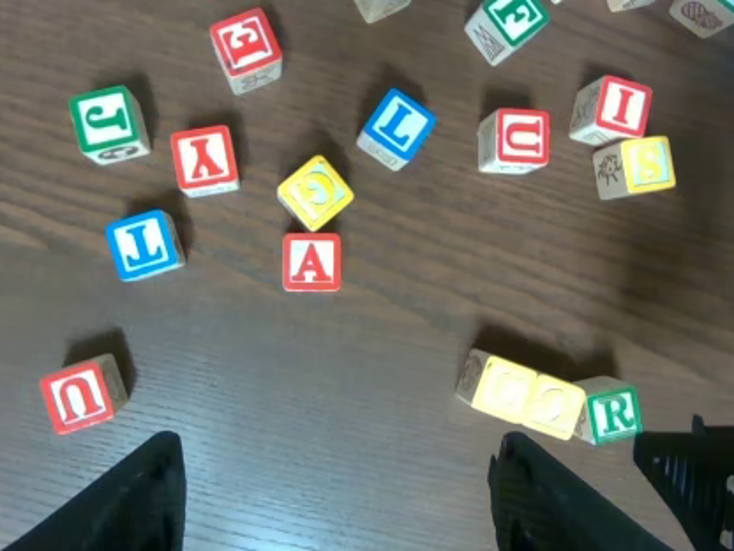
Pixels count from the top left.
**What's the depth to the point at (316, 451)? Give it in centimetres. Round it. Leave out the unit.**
33

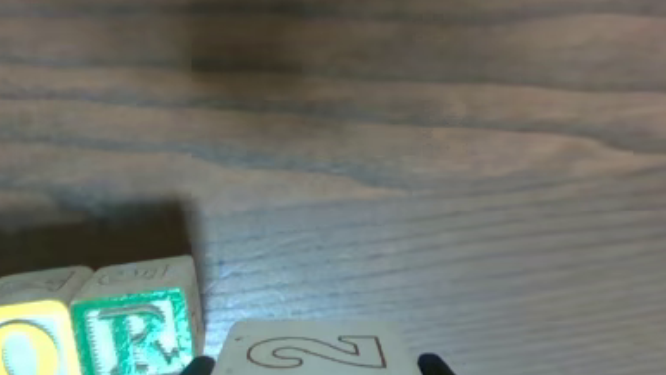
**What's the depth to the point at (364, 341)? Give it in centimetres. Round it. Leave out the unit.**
9

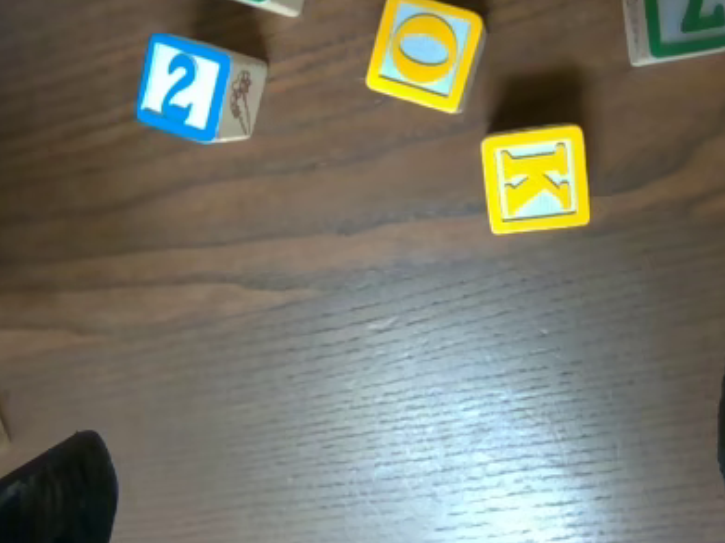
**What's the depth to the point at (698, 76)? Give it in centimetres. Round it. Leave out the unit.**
19

